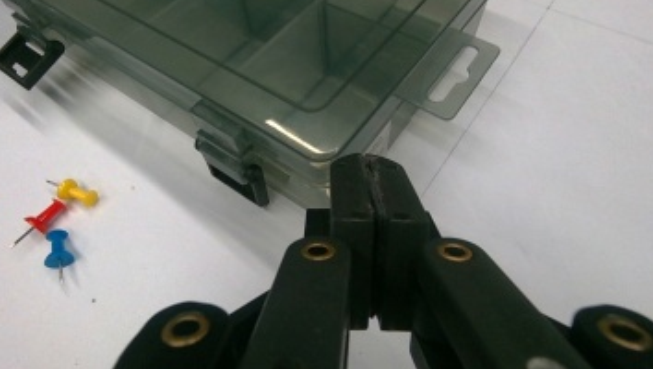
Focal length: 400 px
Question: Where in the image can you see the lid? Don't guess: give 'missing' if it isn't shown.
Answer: (246, 32)

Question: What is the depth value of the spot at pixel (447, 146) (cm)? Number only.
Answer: 16.8

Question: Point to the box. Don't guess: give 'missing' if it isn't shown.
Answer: (229, 74)

